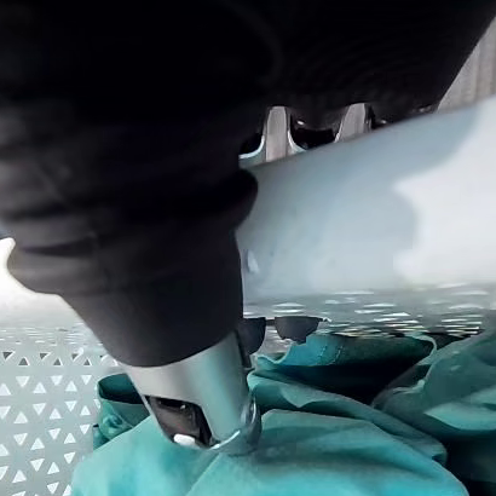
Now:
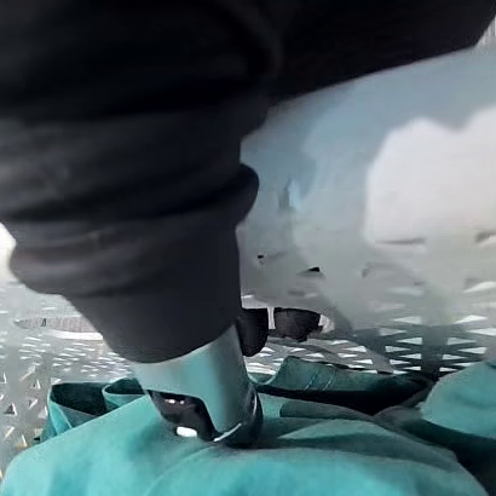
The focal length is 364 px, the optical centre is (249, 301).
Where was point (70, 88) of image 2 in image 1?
on the gripper
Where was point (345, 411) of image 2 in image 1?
on the gripper
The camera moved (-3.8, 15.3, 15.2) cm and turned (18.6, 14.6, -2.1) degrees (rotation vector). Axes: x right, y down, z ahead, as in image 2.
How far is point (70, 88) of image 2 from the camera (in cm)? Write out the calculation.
In image 1: it moves with the camera, so can't triangulate
Depth ≈ 4.0 cm
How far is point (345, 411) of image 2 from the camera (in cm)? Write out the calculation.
In image 1: it moves with the camera, so can't triangulate
Depth ≈ 10.8 cm
